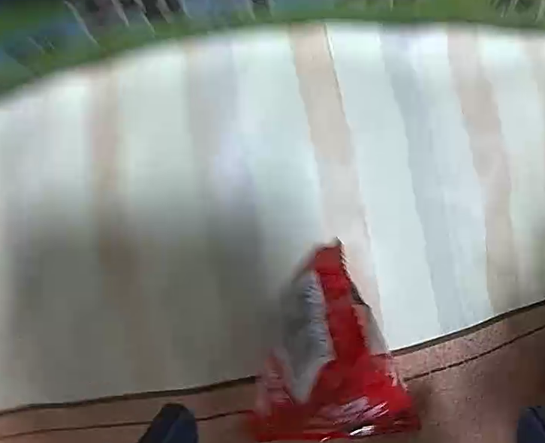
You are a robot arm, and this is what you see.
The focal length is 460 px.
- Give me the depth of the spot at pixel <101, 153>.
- Around 15.3 centimetres.
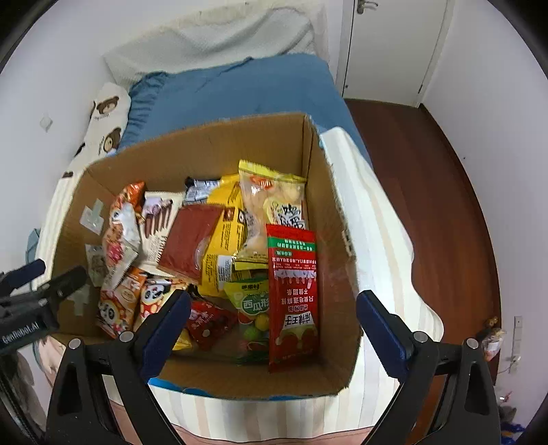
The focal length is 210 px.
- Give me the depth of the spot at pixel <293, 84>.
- Around 85.7 centimetres.
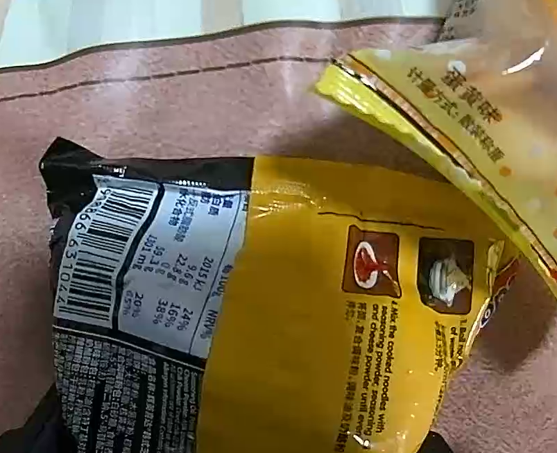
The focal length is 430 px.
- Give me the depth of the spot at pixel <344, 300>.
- Around 8.2 centimetres.
